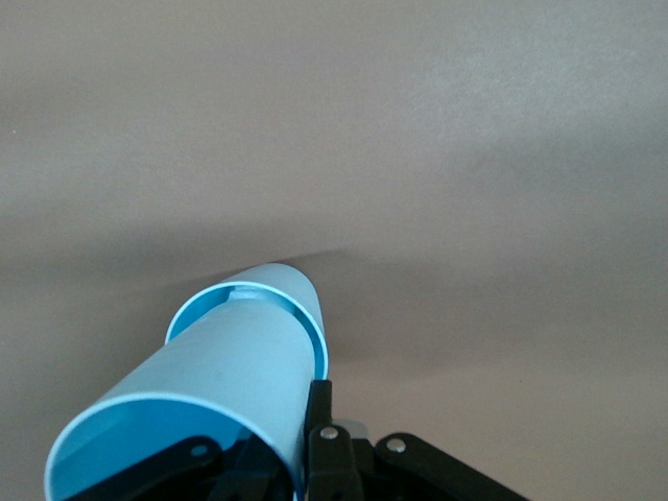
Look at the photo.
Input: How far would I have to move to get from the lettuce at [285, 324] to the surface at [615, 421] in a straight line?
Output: I can't spot any lettuce.
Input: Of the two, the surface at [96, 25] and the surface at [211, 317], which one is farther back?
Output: the surface at [96, 25]
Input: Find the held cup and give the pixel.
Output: [210, 387]
